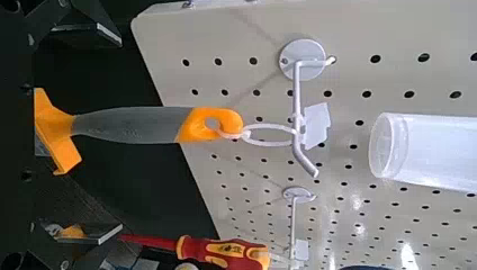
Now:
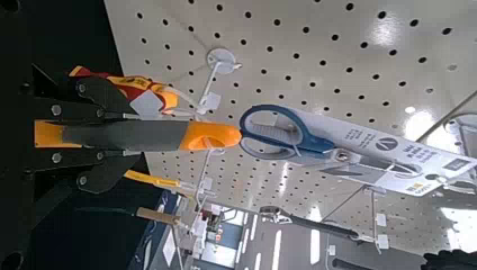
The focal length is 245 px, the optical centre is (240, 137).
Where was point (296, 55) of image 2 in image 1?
[373, 186]
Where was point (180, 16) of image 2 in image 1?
[255, 170]
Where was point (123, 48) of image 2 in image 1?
[206, 192]
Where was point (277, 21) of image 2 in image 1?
[348, 165]
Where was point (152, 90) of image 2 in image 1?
[248, 257]
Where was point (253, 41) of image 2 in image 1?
[326, 180]
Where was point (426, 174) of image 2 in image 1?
out of view
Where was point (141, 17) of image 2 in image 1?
[220, 172]
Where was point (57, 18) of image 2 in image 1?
[151, 173]
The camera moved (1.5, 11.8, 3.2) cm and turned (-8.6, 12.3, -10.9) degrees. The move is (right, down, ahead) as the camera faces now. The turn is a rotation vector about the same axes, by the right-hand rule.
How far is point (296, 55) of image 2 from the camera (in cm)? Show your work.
In image 1: (373, 186)
Lens distortion: small
Corrected for the turn = (373, 186) rotated by (8.6, -12.3, 10.9) degrees = (302, 163)
Disparity in y = 163 − 55 = 108 px
Pixels from centre = 163 − 137 = 26 px
Depth = (focal length × move down − pixels from centre × move ahead) / disparity = (245 × 11.8 − 26 × 3.2) / 108 = (2891 − 83.2) / 108 = 2807.8 / 108 = 26.0 cm
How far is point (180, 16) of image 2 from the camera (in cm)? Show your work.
In image 1: (255, 170)
Lens distortion: small
Corrected for the turn = (255, 170) rotated by (8.6, -12.3, 10.9) degrees = (199, 130)
Disparity in y = 130 − 16 = 114 px
Pixels from centre = 130 − 137 = -7 px
Depth = (focal length × move down − pixels from centre × move ahead) / disparity = (245 × 11.8 − (-7) × 3.2) / 114 = (2891 − (-22.4)) / 114 = 2913.4 / 114 = 25.6 cm
